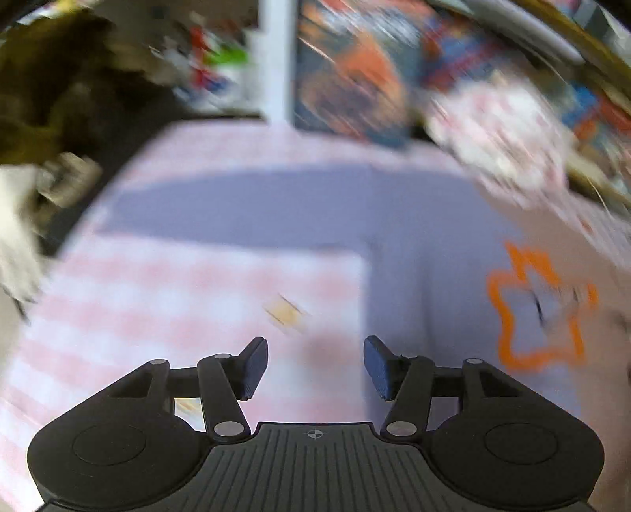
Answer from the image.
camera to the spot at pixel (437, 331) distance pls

around 21.2 cm

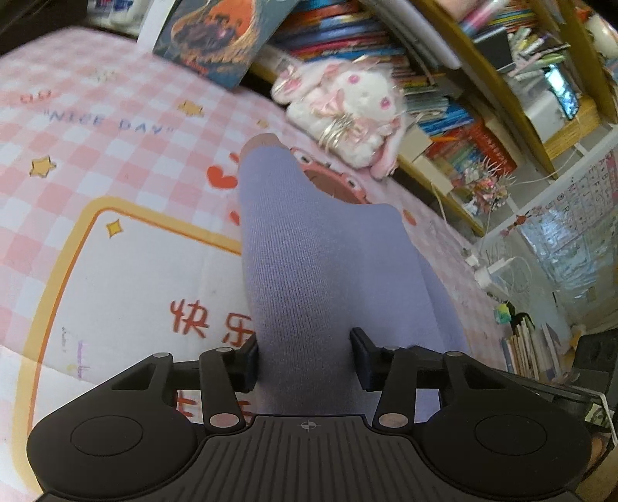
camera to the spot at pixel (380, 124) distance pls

around 40.1 cm

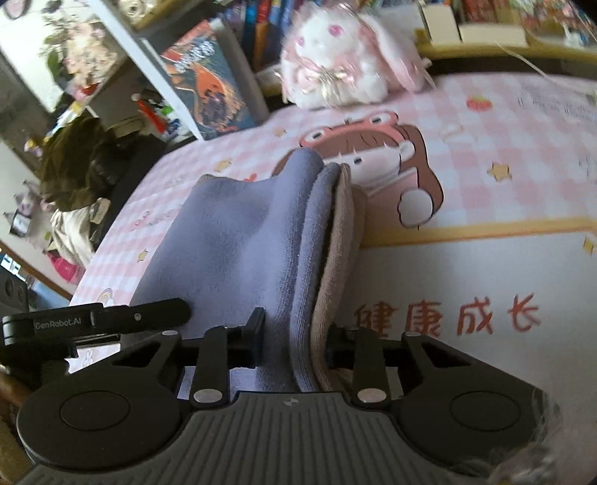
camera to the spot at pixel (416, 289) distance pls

around 18.2 cm

